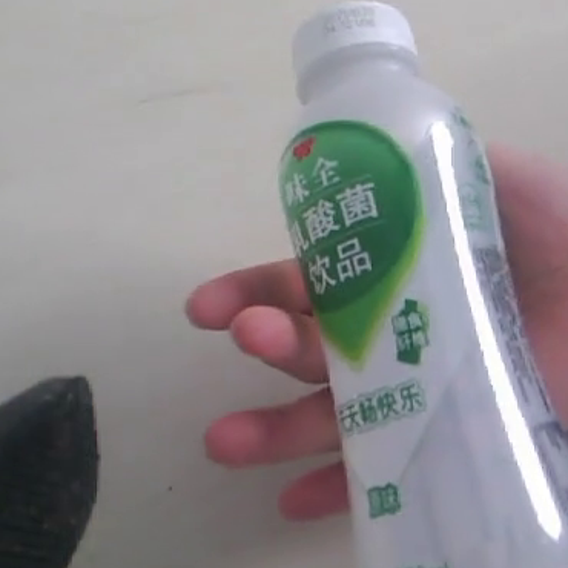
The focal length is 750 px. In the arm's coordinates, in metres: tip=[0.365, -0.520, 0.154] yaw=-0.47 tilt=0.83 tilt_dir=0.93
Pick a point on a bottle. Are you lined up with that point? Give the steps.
Bottle: pixel (476, 522)
Spot straight below the gripper: (346, 492)
Error right in the picture ≈ 0.025 m
Error up in the picture ≈ -0.007 m
Picture right, in the arm's axes = (cos(yaw), sin(yaw)) = (cos(-0.47), sin(-0.47)) = (0.892, -0.453)
Picture up, in the arm's axes = (-sin(yaw), cos(yaw)) = (0.453, 0.892)
Move = error right × picture right + error up × picture up = 0.025 × (0.892, -0.453) + (-0.007) × (0.453, 0.892) = (0.019, -0.018) m
Goal = tip + move = (0.365, -0.520) + (0.019, -0.018) = (0.384, -0.538) m
Distance to move = √(0.019² + (-0.018)²) = 0.026 m
Lined up (within 0.02 m)? 0.026 ≥ 0.02, so no
